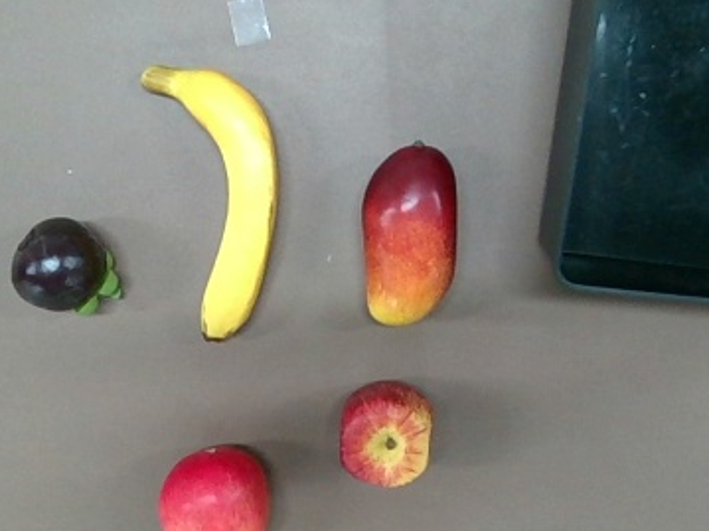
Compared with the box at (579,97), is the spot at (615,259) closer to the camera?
nope
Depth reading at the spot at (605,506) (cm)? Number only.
57.8
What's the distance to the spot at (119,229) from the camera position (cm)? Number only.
54.3
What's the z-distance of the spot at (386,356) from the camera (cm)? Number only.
55.9
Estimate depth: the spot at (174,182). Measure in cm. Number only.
53.8
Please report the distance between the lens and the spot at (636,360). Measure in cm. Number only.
56.0
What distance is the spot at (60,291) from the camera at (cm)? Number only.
49.5
